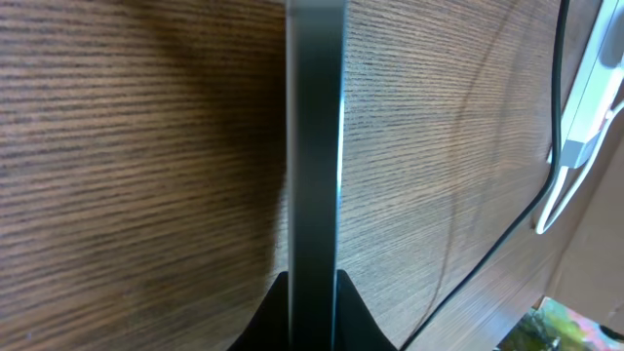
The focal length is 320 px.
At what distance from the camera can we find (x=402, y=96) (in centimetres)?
14.5

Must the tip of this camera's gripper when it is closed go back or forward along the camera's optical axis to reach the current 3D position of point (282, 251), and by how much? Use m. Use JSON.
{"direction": "forward", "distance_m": 0.037}

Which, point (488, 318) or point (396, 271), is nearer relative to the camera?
point (396, 271)

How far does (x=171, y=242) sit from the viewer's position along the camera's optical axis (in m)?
0.099

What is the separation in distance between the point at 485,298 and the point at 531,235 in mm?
113

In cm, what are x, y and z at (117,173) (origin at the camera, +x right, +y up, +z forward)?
(-5.1, 0.1, 8.3)

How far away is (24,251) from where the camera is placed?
76mm

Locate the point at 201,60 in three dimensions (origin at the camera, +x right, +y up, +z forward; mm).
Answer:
(-30, 31, 85)

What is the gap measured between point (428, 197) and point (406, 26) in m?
0.105

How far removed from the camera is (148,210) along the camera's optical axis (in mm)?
91

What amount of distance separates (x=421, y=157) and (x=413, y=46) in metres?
0.061

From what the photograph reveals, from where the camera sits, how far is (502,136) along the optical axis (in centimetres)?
23.6

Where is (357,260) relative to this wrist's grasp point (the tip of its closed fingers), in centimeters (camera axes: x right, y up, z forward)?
(2.5, -1.2, 7.6)

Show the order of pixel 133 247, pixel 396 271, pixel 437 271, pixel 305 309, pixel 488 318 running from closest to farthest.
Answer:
pixel 305 309 < pixel 133 247 < pixel 396 271 < pixel 437 271 < pixel 488 318

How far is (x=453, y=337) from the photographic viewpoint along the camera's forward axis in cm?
36.4

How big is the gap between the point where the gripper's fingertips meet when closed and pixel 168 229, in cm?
4.7

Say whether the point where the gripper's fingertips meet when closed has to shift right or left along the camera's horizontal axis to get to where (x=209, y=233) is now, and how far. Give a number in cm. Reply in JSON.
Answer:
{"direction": "left", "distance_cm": 3.4}

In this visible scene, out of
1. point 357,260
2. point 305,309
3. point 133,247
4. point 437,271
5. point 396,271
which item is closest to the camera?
point 305,309

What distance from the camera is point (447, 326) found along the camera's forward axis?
1.076 feet

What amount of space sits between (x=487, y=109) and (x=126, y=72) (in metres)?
0.204

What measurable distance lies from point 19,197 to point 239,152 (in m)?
0.055

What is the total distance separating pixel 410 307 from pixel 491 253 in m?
0.135

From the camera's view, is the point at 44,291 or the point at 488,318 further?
the point at 488,318

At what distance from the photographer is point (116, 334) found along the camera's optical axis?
0.099 m

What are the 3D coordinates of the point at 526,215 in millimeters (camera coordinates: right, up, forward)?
(239, -44, 351)

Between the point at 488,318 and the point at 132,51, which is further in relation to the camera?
the point at 488,318

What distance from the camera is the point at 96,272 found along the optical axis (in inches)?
3.47
